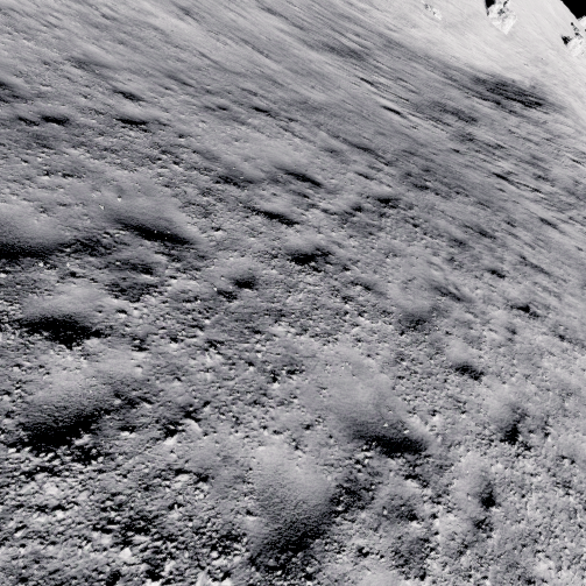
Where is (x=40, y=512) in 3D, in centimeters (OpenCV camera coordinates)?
(-184, 159, 271)

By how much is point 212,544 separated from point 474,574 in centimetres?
285

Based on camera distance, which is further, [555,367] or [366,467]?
[555,367]

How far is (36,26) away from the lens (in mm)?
7698

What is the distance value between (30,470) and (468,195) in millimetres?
13308

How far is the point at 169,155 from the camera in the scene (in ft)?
21.7

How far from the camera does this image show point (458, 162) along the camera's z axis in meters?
14.9

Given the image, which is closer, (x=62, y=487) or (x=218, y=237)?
(x=62, y=487)

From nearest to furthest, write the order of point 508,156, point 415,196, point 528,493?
point 528,493, point 415,196, point 508,156

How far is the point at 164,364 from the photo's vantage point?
3.90 m

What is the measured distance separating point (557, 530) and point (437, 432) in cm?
191

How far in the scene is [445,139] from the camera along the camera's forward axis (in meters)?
16.7

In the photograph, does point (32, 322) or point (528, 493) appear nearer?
point (32, 322)

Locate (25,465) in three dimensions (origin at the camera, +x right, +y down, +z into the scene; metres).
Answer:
(-2.05, 1.32, 2.85)

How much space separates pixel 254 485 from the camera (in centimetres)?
348

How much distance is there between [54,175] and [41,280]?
1947 mm

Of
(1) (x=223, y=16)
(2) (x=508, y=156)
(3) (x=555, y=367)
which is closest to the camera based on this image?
(3) (x=555, y=367)

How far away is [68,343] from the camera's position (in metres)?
3.62

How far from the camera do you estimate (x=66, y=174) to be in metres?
5.19

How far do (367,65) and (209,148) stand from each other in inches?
699

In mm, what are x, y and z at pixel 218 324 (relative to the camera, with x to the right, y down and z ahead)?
(-912, 383, 4553)

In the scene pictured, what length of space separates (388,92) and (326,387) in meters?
18.5

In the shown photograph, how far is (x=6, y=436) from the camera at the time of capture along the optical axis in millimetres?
2918
